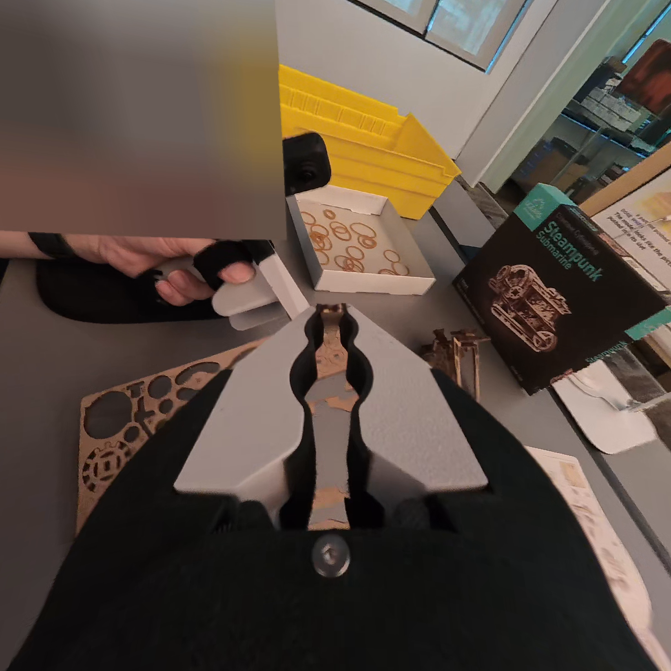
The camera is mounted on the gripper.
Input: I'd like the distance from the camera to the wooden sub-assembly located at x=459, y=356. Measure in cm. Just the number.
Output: 32.3
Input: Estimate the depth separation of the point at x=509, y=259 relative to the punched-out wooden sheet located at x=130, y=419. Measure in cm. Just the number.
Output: 18.3
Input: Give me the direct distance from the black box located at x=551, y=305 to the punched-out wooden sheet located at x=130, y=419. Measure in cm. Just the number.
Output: 43.6
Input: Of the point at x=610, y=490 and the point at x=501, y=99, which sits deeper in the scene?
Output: point at x=501, y=99
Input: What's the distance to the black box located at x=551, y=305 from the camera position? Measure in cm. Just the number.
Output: 37.1
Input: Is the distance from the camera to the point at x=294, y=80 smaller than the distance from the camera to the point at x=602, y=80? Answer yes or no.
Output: Yes.
